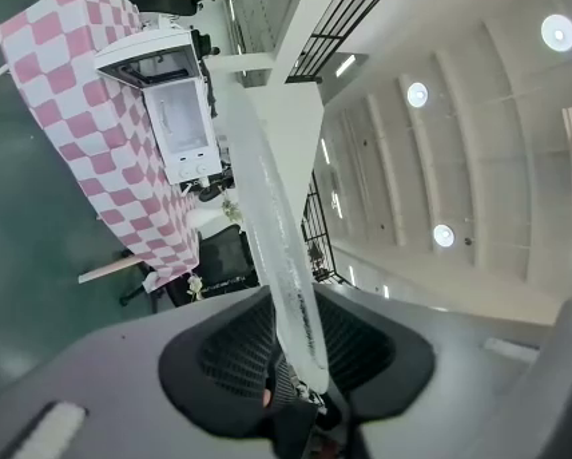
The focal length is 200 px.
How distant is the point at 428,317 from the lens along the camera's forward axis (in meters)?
0.071

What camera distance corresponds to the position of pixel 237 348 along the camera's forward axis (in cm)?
8.5

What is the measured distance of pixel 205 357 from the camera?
0.216 feet

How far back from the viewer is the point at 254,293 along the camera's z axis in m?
0.107

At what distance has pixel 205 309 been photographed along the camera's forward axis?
0.283 ft

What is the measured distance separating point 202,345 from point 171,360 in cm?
1.2

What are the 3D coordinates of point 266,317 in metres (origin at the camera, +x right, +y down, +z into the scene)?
(-0.011, 0.048, 0.109)

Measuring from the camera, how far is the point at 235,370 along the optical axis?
0.275ft

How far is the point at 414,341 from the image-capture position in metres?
0.060

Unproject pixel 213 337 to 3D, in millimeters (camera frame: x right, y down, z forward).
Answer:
(-27, 41, 71)

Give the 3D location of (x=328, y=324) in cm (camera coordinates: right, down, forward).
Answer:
(2.1, 4.9, 10.1)

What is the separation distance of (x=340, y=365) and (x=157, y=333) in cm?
8.5

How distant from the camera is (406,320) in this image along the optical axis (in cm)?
7.3

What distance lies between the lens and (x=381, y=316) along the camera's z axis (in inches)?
3.04
